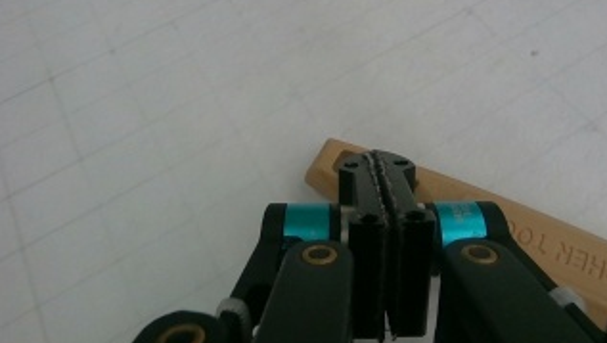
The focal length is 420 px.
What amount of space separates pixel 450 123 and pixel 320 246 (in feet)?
0.248

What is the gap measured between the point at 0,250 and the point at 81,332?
0.038 meters

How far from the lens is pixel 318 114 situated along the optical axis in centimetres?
13.4

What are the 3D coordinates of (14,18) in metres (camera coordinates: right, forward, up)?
(-0.114, 0.171, 0.061)

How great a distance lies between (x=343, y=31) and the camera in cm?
14.8

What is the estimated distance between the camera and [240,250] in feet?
0.382

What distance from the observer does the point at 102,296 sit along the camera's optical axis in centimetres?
11.5

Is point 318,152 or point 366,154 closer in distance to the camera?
point 366,154

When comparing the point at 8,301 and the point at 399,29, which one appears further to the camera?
the point at 399,29

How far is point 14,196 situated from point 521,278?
14.2 cm

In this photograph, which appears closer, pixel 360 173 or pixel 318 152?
pixel 360 173

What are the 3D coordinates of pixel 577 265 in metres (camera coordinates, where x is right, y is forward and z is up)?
(0.059, 0.086, -0.020)

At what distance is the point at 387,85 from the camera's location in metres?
0.136

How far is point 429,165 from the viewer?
0.122 meters

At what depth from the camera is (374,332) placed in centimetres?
7.7

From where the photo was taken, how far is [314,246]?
0.072 metres

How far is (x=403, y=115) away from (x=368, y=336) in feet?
0.244
